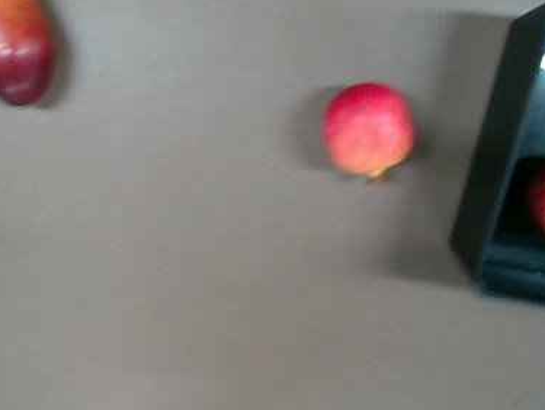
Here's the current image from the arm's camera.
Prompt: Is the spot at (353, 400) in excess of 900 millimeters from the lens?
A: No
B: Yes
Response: A

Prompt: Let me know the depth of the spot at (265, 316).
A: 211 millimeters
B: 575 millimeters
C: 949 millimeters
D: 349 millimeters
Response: B

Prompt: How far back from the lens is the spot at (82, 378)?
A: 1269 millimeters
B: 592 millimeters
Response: B

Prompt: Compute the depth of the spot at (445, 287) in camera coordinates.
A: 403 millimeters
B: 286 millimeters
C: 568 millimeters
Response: C

